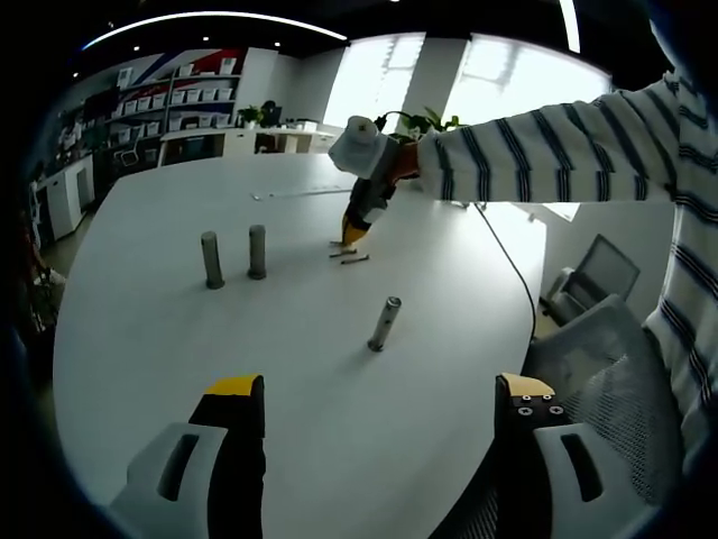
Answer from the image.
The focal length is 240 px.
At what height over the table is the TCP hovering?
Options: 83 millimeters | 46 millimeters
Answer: 83 millimeters
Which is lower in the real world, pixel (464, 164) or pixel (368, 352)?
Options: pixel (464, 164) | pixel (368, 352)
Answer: pixel (368, 352)
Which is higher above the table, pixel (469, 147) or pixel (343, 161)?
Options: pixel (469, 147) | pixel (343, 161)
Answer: pixel (469, 147)
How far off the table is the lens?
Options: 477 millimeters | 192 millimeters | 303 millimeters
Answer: 192 millimeters
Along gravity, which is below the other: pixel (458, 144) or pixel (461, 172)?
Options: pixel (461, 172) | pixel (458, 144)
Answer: pixel (461, 172)
